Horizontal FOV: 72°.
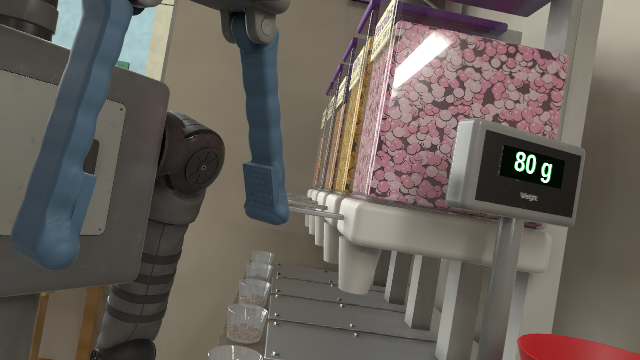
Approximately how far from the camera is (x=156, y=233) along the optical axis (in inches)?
26.93

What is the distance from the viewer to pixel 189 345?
180.4 cm

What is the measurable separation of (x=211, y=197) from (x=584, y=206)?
1363 mm

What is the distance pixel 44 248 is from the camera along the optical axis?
6.75 inches

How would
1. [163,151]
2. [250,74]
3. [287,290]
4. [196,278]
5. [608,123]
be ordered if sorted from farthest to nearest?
[196,278] > [287,290] > [608,123] > [163,151] > [250,74]

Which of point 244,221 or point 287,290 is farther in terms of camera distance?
point 244,221

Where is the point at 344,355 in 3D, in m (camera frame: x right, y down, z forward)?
(0.047, 0.340, 0.857)

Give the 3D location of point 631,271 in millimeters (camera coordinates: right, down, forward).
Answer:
(488, 143, 694)

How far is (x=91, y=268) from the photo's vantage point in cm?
53.0

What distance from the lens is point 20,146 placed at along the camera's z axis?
44.6 centimetres

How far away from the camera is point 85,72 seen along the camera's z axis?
17.9cm

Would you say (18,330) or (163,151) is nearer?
(18,330)

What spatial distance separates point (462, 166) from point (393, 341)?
64.0 cm

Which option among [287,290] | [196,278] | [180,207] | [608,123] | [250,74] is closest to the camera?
[250,74]

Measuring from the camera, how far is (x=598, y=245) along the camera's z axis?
0.773m

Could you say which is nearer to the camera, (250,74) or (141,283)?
(250,74)

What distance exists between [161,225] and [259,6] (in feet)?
1.699

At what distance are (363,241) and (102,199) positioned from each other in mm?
327

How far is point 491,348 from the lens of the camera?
50.1 centimetres

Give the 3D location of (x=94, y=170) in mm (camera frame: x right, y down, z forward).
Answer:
(-261, -11, 513)

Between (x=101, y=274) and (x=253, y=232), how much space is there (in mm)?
1290

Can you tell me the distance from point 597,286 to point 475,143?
48.1cm

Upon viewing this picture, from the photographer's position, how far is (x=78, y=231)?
0.183 m
